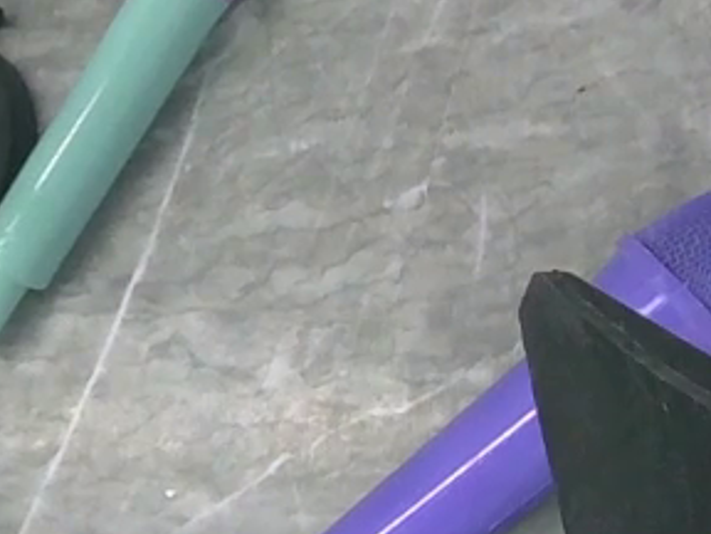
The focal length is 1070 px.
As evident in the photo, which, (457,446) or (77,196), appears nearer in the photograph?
(457,446)

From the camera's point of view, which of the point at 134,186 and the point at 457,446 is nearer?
the point at 457,446

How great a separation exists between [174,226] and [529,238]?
135mm

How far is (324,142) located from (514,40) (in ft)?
0.255

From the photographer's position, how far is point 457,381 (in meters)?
0.366

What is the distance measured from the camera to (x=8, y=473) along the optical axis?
0.411 m

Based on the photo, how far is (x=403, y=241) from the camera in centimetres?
38.1

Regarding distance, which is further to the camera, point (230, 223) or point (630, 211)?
point (230, 223)

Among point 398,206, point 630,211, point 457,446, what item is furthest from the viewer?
point 398,206

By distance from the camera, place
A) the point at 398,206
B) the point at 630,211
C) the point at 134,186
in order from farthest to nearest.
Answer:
the point at 134,186 > the point at 398,206 > the point at 630,211

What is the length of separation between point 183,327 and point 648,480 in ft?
1.008

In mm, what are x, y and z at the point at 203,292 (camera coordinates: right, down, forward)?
(-57, 9, 401)

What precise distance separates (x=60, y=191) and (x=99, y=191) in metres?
0.015

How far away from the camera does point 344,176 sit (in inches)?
15.45

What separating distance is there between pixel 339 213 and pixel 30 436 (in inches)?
5.80

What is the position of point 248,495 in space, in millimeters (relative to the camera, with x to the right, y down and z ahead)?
(-38, 78, 380)

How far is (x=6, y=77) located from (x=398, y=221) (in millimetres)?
181

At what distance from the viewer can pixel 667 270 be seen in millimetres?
310

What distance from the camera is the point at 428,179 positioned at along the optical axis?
38.3cm

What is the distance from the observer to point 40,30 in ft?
1.475

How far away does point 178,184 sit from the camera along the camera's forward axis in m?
0.413

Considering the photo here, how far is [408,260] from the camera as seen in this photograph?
0.379 meters

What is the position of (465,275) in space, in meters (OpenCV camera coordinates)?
(0.036, 0.002, 0.372)
